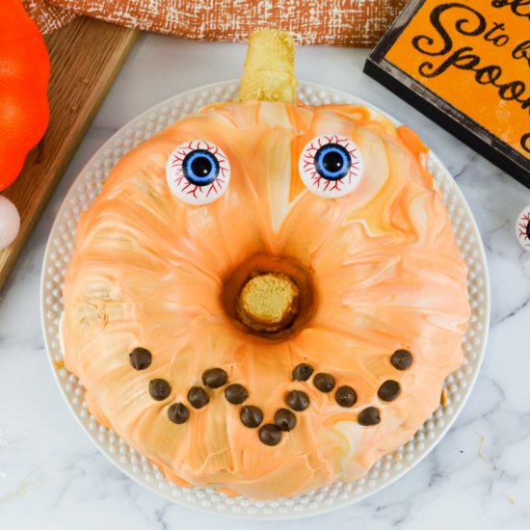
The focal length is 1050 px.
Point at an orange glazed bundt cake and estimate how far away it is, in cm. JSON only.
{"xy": [267, 289], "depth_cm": 64.0}
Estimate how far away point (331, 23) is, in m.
0.769
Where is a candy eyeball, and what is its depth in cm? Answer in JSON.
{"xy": [331, 166], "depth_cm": 59.8}
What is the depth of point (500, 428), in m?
0.767
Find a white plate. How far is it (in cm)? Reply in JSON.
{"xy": [215, 497], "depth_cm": 72.1}
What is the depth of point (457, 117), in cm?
73.9
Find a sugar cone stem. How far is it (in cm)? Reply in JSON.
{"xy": [269, 67], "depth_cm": 68.5}
